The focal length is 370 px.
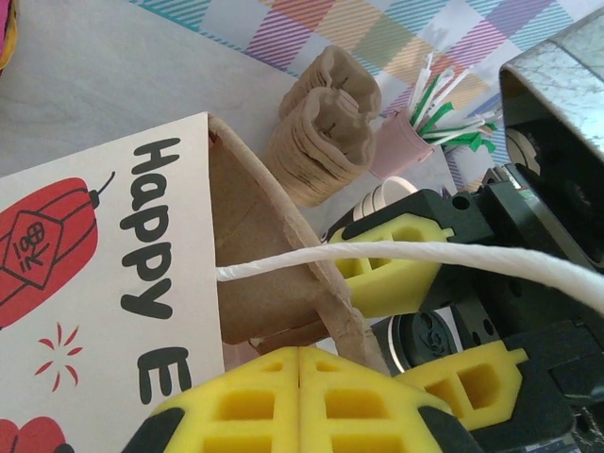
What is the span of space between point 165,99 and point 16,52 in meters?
0.16

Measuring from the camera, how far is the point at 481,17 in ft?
2.19

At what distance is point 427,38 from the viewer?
691 mm

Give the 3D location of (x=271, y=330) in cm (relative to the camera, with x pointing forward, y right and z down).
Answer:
(12.2, -0.8, 3.4)

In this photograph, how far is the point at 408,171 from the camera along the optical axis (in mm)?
781

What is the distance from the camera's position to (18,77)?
15.23 inches

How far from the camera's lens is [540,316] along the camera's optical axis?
11.9 cm

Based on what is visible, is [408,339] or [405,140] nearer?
[408,339]

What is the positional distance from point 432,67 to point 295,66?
28.7cm

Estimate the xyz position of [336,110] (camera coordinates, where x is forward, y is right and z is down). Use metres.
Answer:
(0.467, 0.050, -0.147)

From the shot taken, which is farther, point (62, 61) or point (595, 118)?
point (62, 61)

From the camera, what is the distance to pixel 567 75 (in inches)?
2.81

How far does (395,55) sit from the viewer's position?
0.72 metres

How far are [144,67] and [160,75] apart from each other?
0.02 m

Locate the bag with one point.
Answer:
[94,255]

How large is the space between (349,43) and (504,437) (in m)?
0.70

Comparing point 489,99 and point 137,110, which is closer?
point 137,110

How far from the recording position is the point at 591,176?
7.9cm
